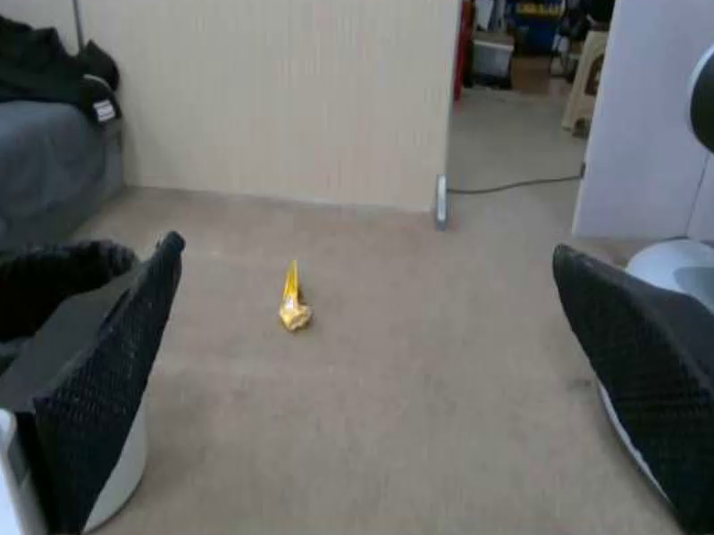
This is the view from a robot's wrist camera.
Which is closer to the camera if you compare the yellow wrapper at x=293, y=303 and pixel x=553, y=429? Answer in a sentence.
Answer: Measured from the camera, the closer of the yellow wrapper at x=293, y=303 and pixel x=553, y=429 is pixel x=553, y=429.
What's the straight distance from the yellow wrapper at x=293, y=303 over to pixel x=164, y=157? Answer in a sentence.
Answer: The direct distance between the yellow wrapper at x=293, y=303 and pixel x=164, y=157 works out to 3 ft.
is pixel x=525, y=69 further away than 8 ft from cam
Answer: Yes
